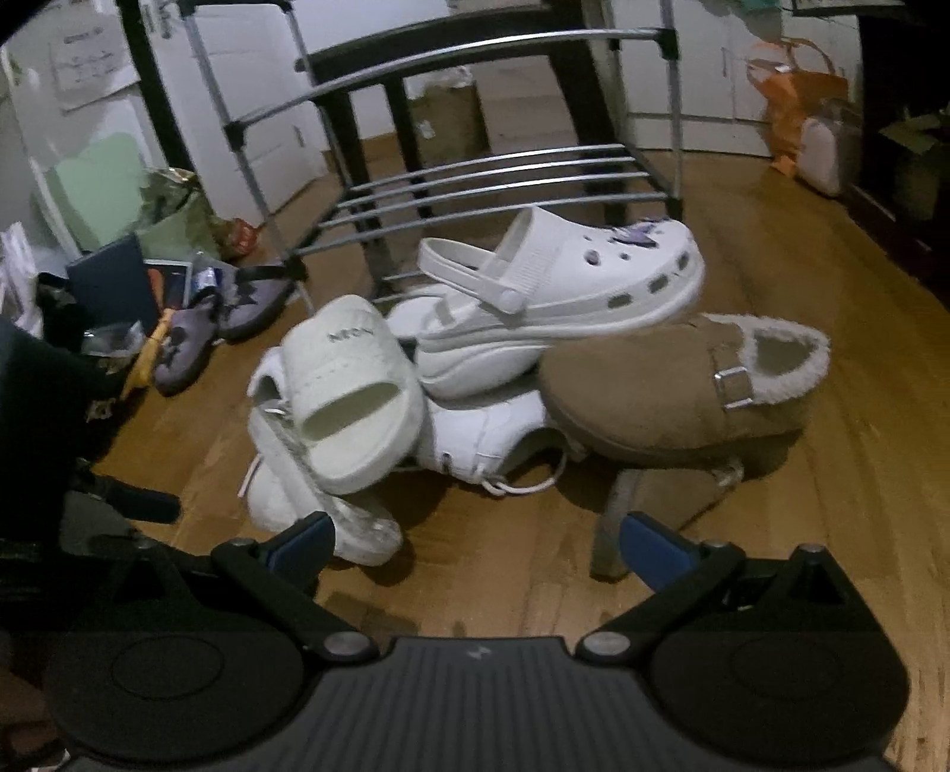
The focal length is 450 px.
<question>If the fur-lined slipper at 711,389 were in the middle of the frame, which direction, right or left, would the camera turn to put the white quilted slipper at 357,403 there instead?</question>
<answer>Left.</answer>
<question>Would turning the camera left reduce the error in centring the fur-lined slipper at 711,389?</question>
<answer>No.</answer>
